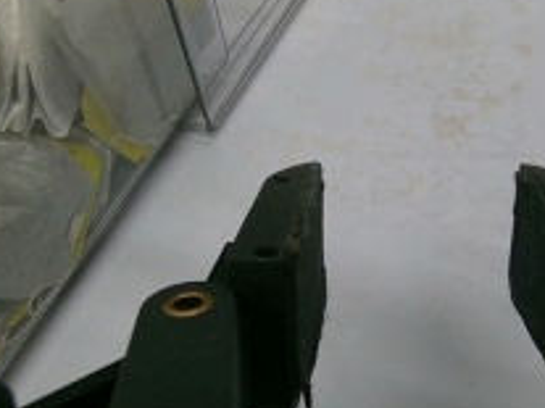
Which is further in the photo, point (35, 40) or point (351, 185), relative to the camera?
point (351, 185)

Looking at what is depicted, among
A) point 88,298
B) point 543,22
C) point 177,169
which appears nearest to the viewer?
point 88,298

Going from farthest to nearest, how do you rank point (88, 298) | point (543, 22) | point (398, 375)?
point (543, 22), point (88, 298), point (398, 375)

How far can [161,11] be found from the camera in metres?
0.164

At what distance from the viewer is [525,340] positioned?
130 mm

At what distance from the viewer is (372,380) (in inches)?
5.16

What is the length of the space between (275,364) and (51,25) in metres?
0.098

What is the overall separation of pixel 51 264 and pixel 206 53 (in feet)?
0.253

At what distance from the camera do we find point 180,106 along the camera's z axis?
0.605ft

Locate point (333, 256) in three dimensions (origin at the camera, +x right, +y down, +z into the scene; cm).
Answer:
(1.7, 1.4, 15.4)

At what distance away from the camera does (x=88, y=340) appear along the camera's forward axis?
151 millimetres

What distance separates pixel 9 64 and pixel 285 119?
0.269ft

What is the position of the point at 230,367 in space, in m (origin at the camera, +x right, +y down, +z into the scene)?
(-0.004, 0.017, 0.062)

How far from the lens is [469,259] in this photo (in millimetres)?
146

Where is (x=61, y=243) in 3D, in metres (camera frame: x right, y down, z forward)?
(-0.050, 0.010, 0.151)

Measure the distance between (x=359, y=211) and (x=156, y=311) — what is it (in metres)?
0.098

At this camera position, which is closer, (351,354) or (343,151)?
(351,354)

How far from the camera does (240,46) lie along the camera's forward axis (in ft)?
0.713

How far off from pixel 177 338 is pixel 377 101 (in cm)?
13.9

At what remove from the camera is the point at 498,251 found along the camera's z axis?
0.146 meters

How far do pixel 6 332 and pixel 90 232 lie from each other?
30 millimetres

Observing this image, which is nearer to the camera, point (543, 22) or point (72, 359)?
point (72, 359)

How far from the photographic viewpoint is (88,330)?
153 mm
